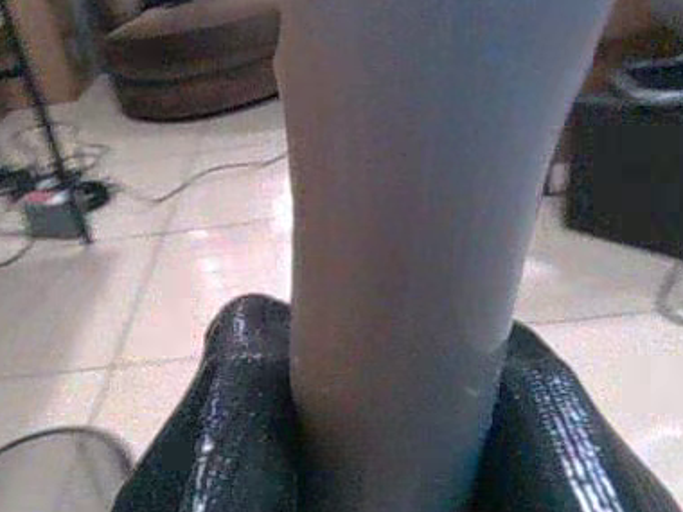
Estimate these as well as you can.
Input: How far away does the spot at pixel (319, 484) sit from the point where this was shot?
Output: 7.1 centimeters
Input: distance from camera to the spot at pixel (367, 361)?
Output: 6.1 centimeters
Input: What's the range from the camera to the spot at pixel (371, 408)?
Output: 6.3 centimeters
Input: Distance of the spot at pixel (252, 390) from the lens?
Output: 6.8 centimeters
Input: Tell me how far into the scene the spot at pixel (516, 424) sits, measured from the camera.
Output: 6.9 centimeters
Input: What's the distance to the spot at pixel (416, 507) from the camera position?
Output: 7.0 centimeters
